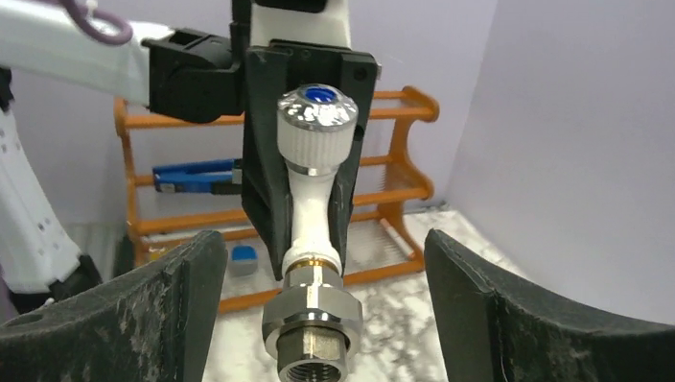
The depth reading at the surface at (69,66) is 12.8 inches.
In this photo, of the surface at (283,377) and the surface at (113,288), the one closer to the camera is the surface at (113,288).
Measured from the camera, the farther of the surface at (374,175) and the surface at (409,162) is the surface at (374,175).
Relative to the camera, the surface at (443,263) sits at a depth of 4.8 inches.
